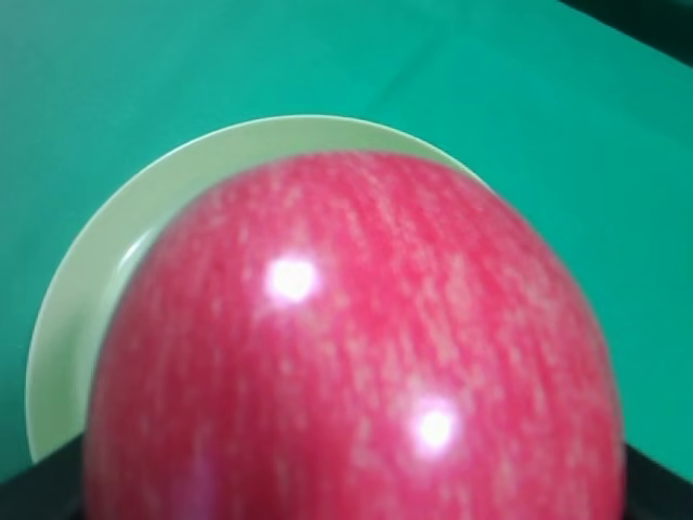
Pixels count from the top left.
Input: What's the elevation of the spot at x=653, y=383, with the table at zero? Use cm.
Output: 0.0 centimeters
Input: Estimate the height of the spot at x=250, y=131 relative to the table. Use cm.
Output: 2.0 centimeters
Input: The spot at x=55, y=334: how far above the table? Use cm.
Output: 1.7 centimeters
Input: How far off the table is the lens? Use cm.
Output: 20.2 centimeters
